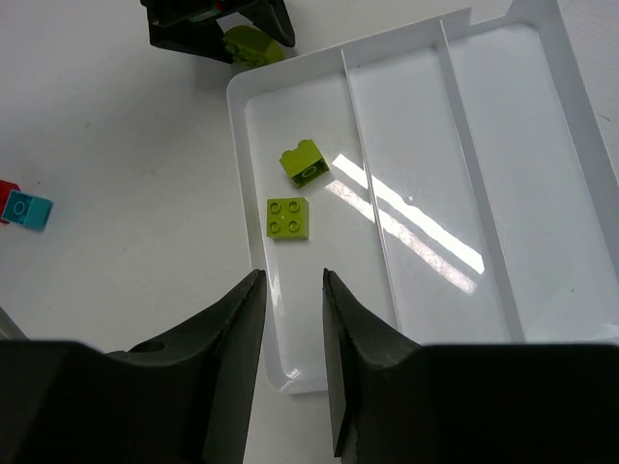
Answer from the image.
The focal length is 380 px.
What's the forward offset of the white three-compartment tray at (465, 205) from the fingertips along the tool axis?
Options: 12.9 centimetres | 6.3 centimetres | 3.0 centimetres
12.9 centimetres
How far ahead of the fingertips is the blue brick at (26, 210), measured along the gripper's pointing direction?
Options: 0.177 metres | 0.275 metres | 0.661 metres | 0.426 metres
0.177 metres
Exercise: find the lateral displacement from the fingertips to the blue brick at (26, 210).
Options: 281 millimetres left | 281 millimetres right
281 millimetres left
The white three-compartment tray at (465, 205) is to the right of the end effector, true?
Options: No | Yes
Yes
